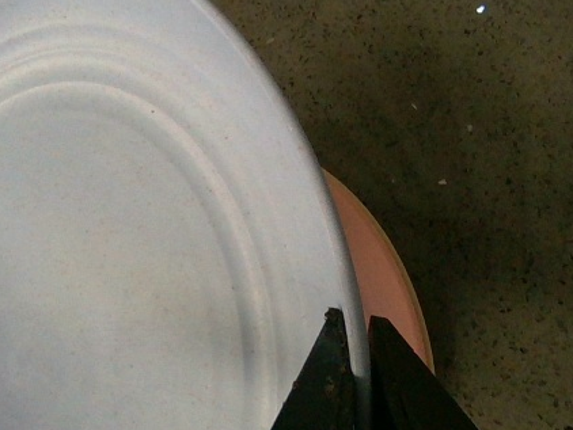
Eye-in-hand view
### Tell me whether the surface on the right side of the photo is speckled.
Yes, the surface there is speckled.

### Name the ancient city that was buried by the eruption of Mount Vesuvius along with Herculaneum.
Pompeii

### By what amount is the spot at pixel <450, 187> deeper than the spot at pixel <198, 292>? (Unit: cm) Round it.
About 9 centimeters further away.

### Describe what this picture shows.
A large white plate-like disc overlaps a pinkish-orange round item on a dark speckled surface, with black gripper tips at the bottom edge.

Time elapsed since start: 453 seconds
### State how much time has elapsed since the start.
453 seconds have elapsed since the start.

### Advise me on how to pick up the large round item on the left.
Grip its rim gently, keeping it level.

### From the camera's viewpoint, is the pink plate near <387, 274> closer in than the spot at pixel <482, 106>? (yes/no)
Yes

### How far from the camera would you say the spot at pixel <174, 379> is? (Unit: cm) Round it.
Estimated at 13 centimeters.

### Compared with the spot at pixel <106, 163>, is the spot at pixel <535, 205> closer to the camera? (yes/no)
No

